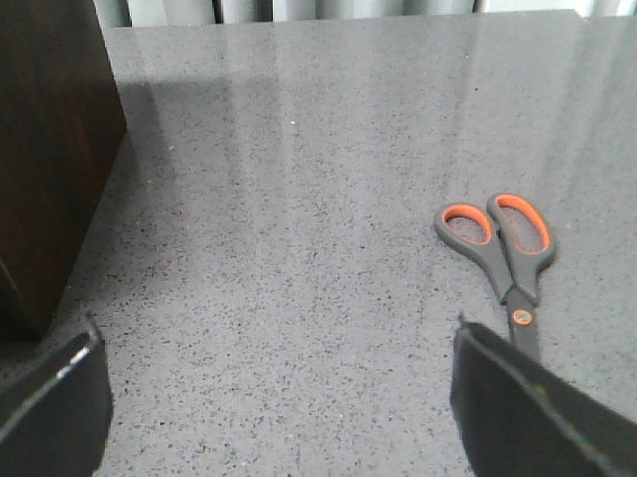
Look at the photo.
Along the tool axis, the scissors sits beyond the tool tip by 230 mm.
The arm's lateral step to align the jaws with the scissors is 156 mm right.
